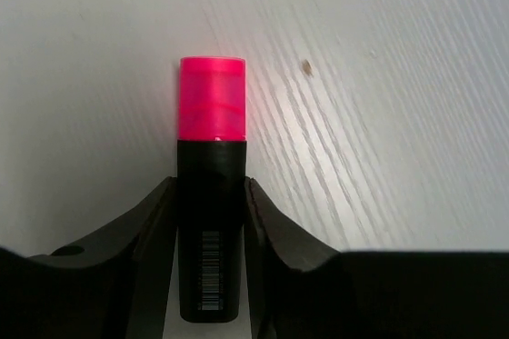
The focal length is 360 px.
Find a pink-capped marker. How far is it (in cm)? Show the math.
Pixel: (213, 87)
Opposite edges: (211, 57), (211, 322)
Size in the image = 322 − 57 = 265 px
Physical size ≈ 10.2 cm
Distance = focal length × physical size ÷ size in the image = 360 × 10.2 ÷ 265 = 13.9 cm
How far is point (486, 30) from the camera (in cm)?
15.4
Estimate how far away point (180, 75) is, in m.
0.142
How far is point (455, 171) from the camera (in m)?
0.154
